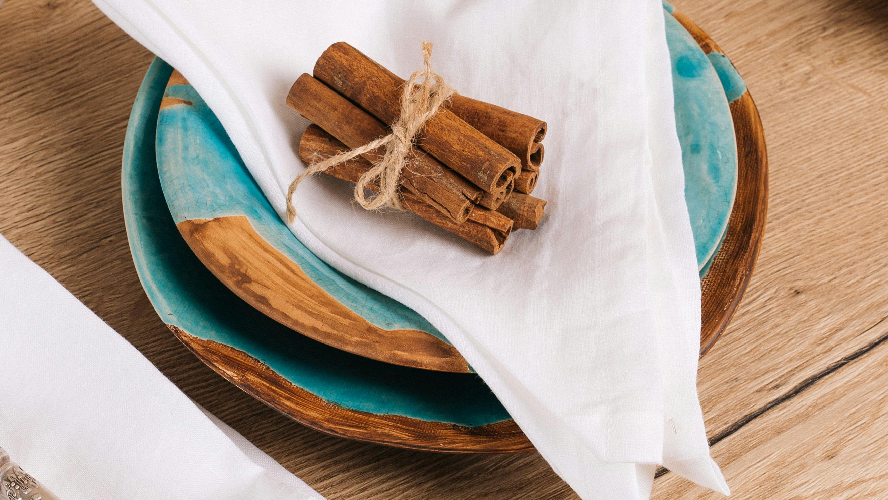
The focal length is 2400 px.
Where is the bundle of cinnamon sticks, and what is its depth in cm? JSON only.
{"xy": [444, 154], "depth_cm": 87.0}
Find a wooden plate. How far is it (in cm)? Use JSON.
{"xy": [400, 385], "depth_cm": 86.3}
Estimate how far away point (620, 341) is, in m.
0.825
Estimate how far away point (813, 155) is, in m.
0.956
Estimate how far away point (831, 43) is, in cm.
99.3
